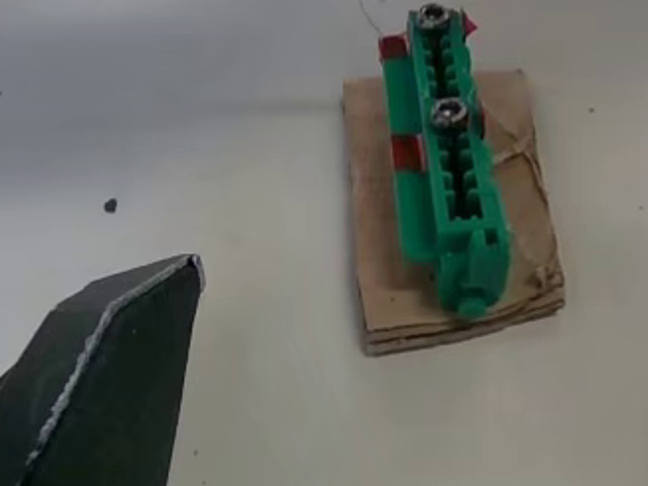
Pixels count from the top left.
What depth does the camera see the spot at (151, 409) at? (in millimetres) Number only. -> 88
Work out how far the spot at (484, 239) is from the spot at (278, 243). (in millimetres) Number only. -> 33
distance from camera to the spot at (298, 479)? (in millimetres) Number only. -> 90
